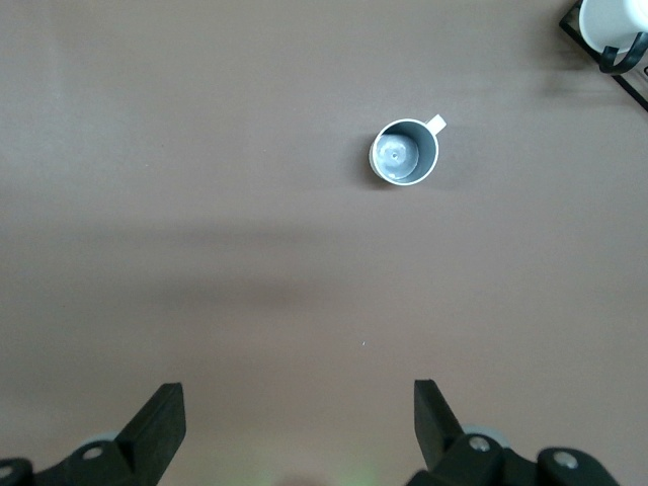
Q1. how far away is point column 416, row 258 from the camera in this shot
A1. Point column 416, row 258 sits about 61.0 cm away.

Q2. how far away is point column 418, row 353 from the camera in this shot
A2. Point column 418, row 353 sits about 63.9 cm away.

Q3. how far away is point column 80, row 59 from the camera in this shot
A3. Point column 80, row 59 sits about 57.2 cm away.

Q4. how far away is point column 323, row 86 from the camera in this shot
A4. Point column 323, row 86 sits about 56.8 cm away.

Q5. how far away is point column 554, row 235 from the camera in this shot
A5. Point column 554, row 235 sits about 59.6 cm away.

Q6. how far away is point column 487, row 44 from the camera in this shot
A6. Point column 487, row 44 sits about 54.9 cm away.

